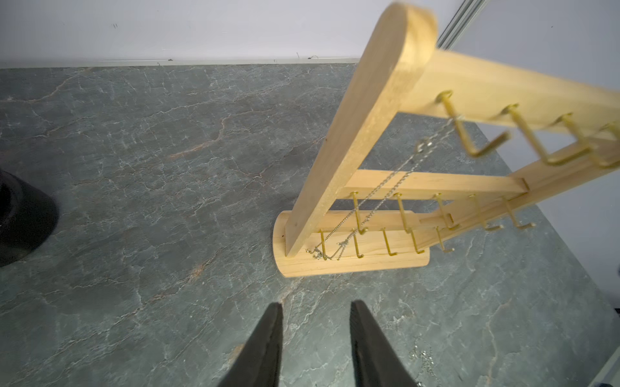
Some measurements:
- Please determine whether the point at (132,133) is closer to the camera than the point at (249,369).
- no
- When you look at this photo, can you tell me which of the two, the point at (407,30) or the point at (224,87), is positioned farther away from the camera that took it?
- the point at (224,87)
- What's the z-distance of the point at (521,317) from the camera? [cm] A rough figure will do. Say it as you would aloud.
- thirty-six centimetres
- Between the point at (249,369) and the point at (407,30), what's the distance? [cm] A rough figure will do. Say it as you would aloud.
- eleven centimetres
